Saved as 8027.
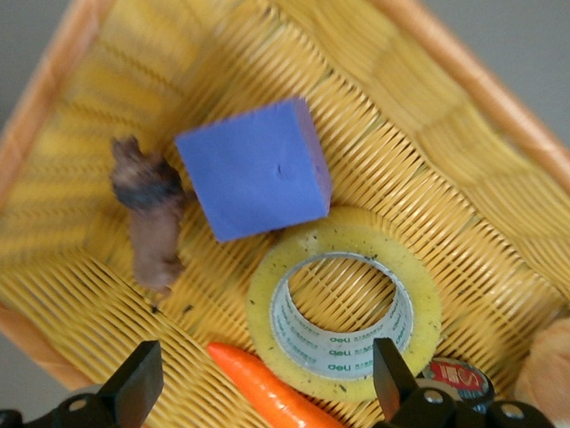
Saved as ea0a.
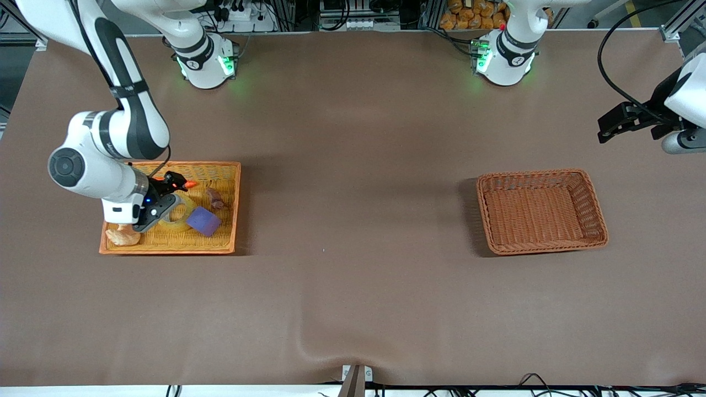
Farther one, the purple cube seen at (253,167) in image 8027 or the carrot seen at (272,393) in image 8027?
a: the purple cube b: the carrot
b

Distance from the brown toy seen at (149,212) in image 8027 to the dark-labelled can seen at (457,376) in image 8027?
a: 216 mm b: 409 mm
a

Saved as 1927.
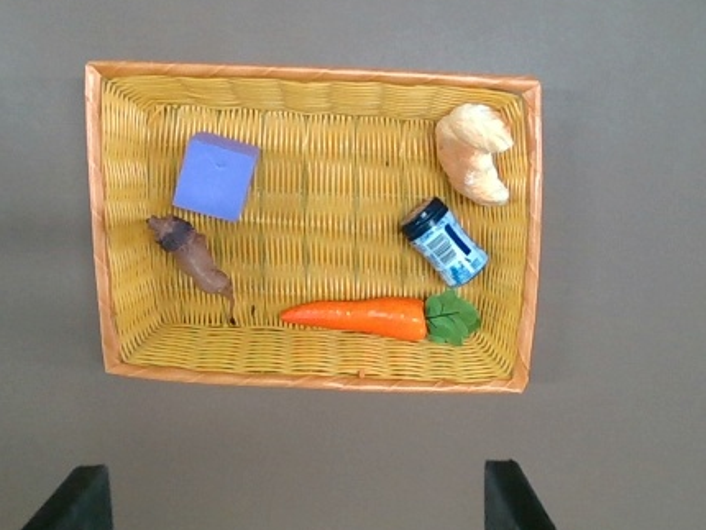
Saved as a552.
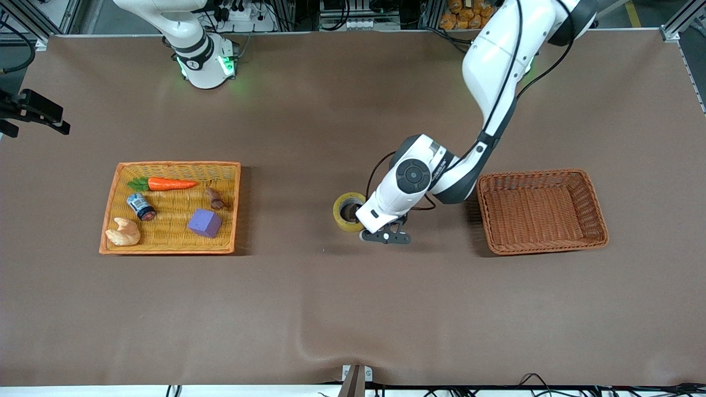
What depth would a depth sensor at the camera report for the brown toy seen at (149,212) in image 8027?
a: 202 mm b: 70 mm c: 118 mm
a

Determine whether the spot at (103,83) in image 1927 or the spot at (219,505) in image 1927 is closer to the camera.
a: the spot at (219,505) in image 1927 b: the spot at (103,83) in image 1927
b

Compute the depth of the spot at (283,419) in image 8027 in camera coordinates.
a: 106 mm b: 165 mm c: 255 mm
c

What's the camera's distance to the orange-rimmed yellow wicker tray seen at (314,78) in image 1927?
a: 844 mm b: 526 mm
b

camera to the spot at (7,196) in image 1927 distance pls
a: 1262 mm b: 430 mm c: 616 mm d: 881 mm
c

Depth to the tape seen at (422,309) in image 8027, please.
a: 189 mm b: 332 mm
a

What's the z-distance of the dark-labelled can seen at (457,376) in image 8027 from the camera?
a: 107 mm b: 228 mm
b

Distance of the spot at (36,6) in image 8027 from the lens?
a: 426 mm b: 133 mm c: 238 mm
c

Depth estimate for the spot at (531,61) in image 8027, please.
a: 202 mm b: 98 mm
a

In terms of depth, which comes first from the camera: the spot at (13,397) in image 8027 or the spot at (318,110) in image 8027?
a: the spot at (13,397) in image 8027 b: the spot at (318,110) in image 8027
b

